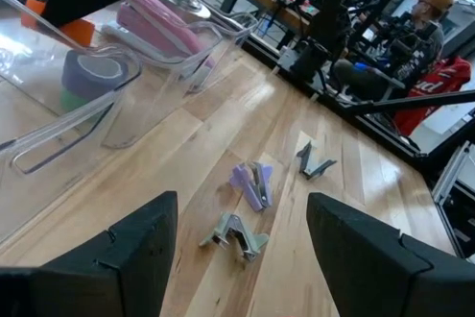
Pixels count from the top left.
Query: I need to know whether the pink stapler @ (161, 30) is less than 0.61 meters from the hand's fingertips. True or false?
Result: true
